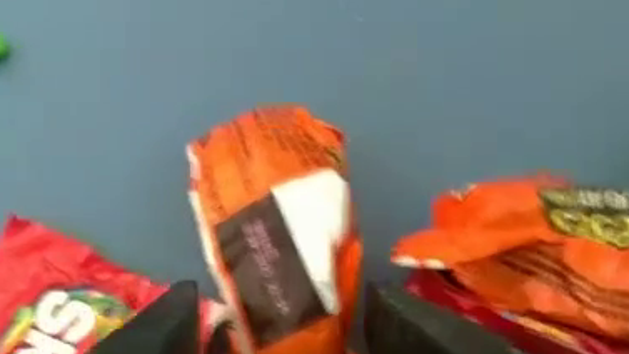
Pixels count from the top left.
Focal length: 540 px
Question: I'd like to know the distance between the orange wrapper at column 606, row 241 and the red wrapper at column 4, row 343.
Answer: 0.128 m

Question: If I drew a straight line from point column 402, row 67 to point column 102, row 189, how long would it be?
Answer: 0.097 m

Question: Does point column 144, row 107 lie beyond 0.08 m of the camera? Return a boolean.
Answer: true

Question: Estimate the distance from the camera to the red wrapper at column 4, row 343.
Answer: 0.114 m

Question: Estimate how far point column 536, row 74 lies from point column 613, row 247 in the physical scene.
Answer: 0.078 m

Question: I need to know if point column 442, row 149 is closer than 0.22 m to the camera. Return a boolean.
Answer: true

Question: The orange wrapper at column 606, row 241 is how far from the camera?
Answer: 0.108 m

